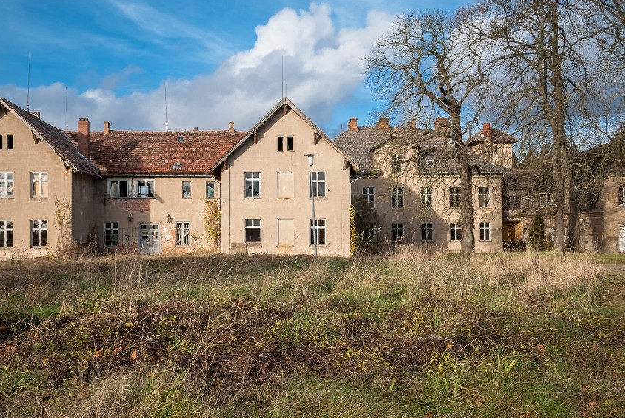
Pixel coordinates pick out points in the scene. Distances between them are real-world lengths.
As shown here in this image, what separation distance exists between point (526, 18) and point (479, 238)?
53.1 feet

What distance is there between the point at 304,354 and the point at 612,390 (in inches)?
144

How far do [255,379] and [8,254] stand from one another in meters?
25.0

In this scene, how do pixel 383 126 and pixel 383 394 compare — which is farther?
pixel 383 126

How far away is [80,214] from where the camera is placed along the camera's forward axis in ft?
86.5

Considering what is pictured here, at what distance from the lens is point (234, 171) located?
2643 cm

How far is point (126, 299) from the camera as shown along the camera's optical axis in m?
7.98

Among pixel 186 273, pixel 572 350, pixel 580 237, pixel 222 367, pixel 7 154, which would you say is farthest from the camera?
pixel 580 237

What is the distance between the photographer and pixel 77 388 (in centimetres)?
507

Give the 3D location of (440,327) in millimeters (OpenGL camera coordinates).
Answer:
(1802, -1677, -6942)

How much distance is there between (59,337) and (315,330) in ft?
11.5

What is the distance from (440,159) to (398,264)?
12.6 metres

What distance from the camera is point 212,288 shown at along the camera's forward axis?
9.26 metres

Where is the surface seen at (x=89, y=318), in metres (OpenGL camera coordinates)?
(-3.22, -1.59, -6.84)

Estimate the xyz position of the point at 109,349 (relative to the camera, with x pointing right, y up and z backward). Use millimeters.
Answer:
(-2586, -1787, -6022)

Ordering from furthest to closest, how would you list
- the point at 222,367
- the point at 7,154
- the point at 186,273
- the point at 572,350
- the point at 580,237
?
the point at 580,237
the point at 7,154
the point at 186,273
the point at 572,350
the point at 222,367

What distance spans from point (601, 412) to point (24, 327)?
7.65 m

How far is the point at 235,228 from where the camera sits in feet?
86.7

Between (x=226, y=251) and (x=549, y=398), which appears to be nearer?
(x=549, y=398)

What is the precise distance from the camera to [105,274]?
13132mm

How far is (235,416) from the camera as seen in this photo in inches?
185

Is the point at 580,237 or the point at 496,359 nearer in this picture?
the point at 496,359

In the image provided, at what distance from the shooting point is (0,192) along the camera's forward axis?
2540 centimetres
